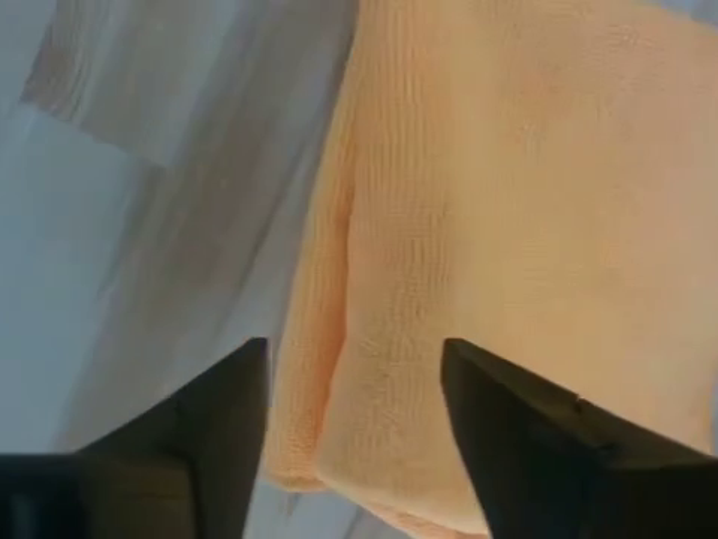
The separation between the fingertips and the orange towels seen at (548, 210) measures 92 mm.
